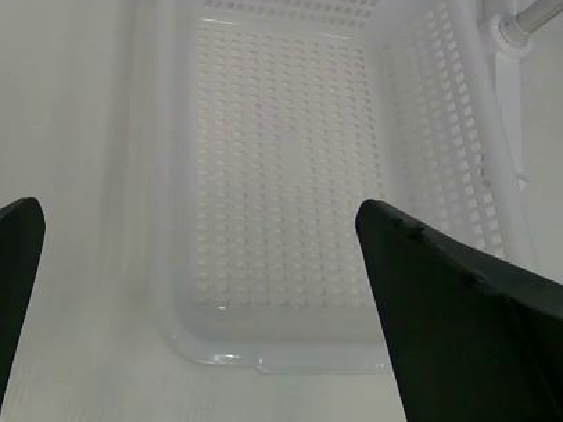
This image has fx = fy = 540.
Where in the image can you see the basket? column 198, row 211
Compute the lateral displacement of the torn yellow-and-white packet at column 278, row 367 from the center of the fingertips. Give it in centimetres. not in this picture
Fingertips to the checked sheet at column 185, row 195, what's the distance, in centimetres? not visible
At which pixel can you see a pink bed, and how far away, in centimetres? not in view
